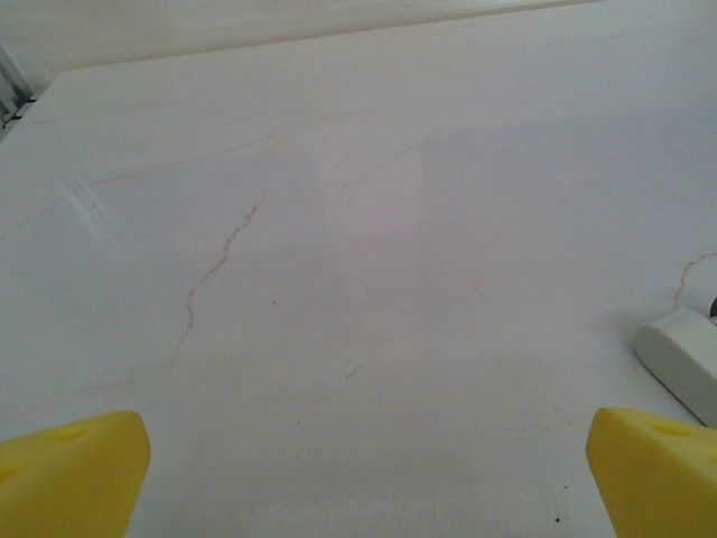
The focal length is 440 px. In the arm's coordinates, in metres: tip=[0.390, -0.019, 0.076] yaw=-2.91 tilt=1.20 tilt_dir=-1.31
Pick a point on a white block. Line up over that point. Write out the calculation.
White block: pixel (681, 356)
Going straight down, the gripper lands at: (383, 511)
Error right in the image ≈ 0.100 m
Error up in the image ≈ 0.038 m
Image right, in the arm's axes = (cos(yaw), sin(yaw)) = (cos(-2.91), sin(-2.91)) = (-0.973, -0.230)
Image up, in the arm's axes = (-sin(yaw), cos(yaw)) = (0.230, -0.973)
Move = error right × image right + error up × image up = 0.100 × (-0.973, -0.230) + 0.038 × (0.230, -0.973) = (-0.089, -0.060) m
Goal = tip + move = (0.390, -0.019) + (-0.089, -0.060) = (0.301, -0.079) m
Length of the move = √((-0.089)² + (-0.060)²) = 0.107 m
Lined up before the move (within 0.02 m)? 0.107 ≥ 0.02, so no
